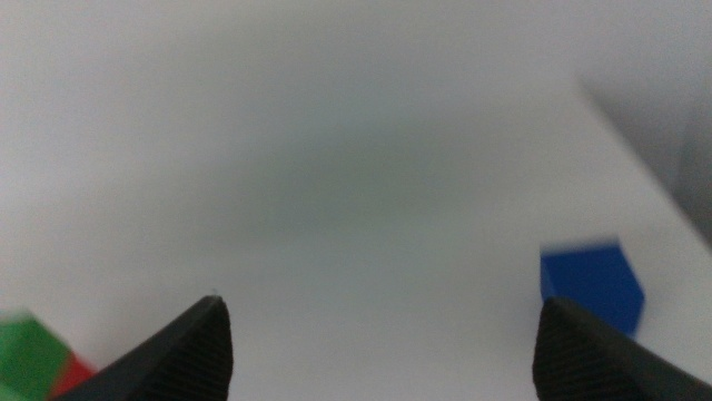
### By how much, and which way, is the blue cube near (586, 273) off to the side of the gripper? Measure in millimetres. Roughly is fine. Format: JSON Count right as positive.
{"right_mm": 132}

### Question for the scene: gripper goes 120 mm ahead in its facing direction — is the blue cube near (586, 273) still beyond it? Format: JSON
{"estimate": true}

